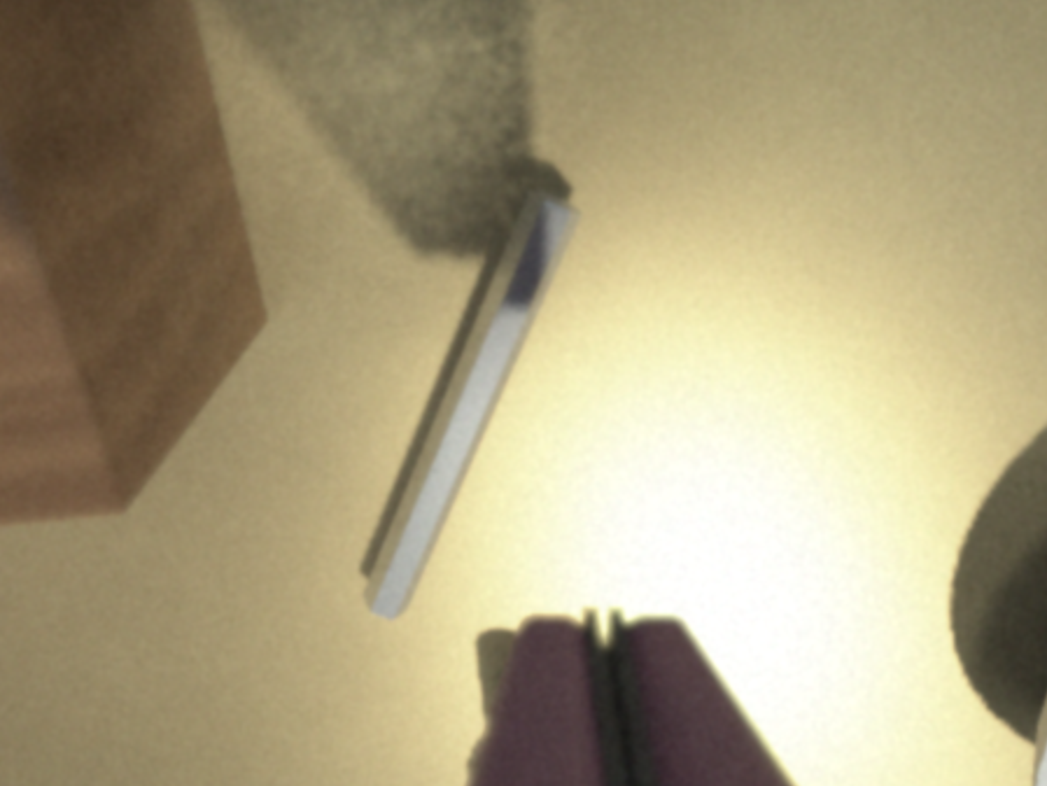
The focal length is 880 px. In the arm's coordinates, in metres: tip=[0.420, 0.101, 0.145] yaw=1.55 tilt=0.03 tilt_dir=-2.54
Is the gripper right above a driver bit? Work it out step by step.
Driver bit: at (472, 399)
Going straight down, the gripper lands at: (569, 447)
Error right in the image ≈ -0.013 m
Error up in the image ≈ 0.010 m
Image right, in the arm's axes = (cos(yaw), sin(yaw)) = (cos(1.55), sin(1.55)) = (0.021, 1.000)
Image up, in the arm's axes = (-sin(yaw), cos(yaw)) = (-1.000, 0.021)
Move = error right × image right + error up × image up = -0.013 × (0.021, 1.000) + 0.010 × (-1.000, 0.021) = (-0.010, -0.013) m
New position = tip + move = (0.420, 0.101) + (-0.010, -0.013) = (0.410, 0.088) m
Distance to move = √((-0.010)² + (-0.013)²) = 0.016 m
Lined up (within 0.02 m)? 0.016 < 0.02, so yes
